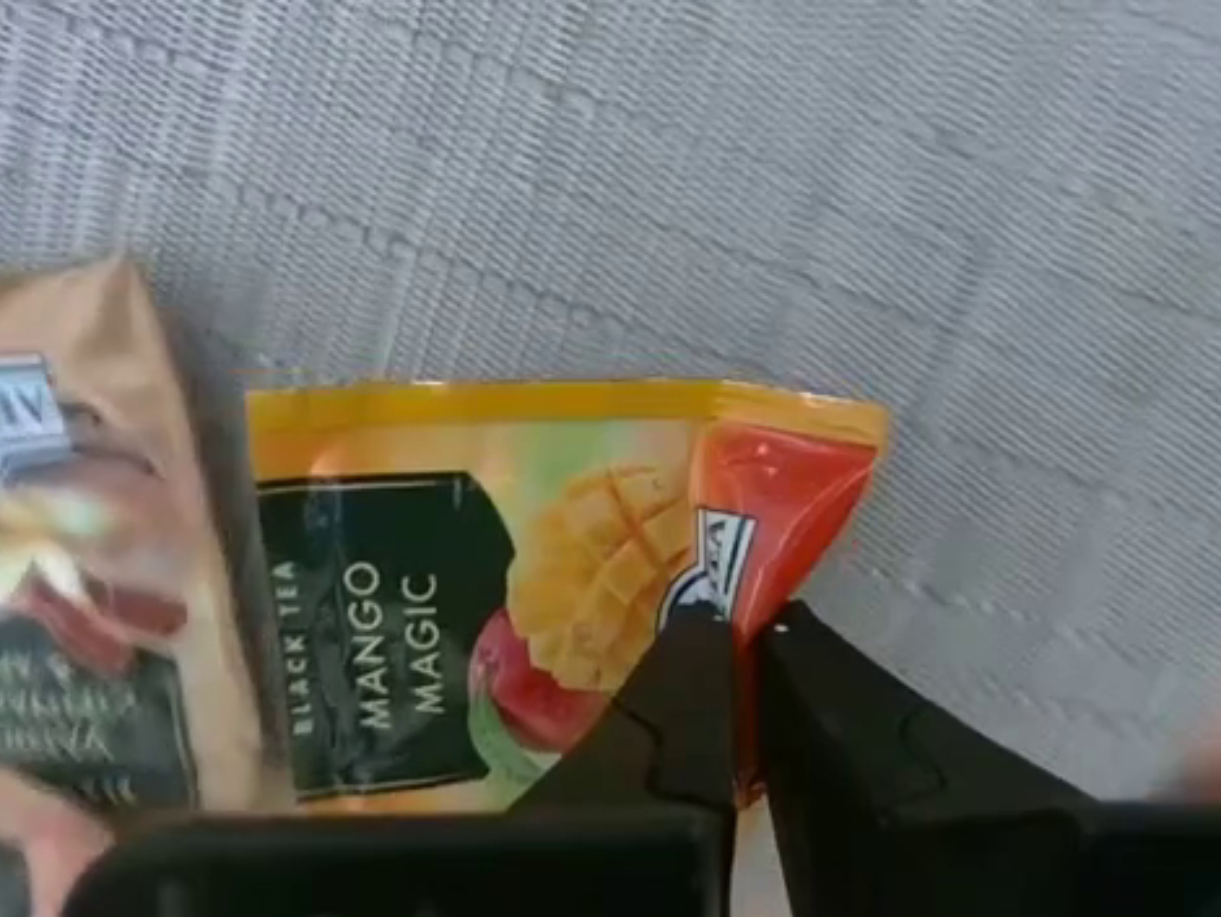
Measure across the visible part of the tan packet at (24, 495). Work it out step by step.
True size: about 6.7 cm
Edges: (11, 277), (42, 783)
Size in pixels = sqrt((42 - 11)^2 + (783 - 277)^2) = 507 px
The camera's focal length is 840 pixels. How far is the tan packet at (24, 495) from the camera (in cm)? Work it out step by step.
Depth = focal length * true size / size in pixels = 840 * 6.7 / 507 = 11.1 cm
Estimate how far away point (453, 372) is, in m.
0.110
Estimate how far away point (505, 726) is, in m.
0.108
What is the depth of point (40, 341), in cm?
10.1
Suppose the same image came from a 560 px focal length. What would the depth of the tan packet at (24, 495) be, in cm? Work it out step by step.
Depth = focal length * true size / size in pixels = 560 * 6.7 / 507 = 7.4 cm
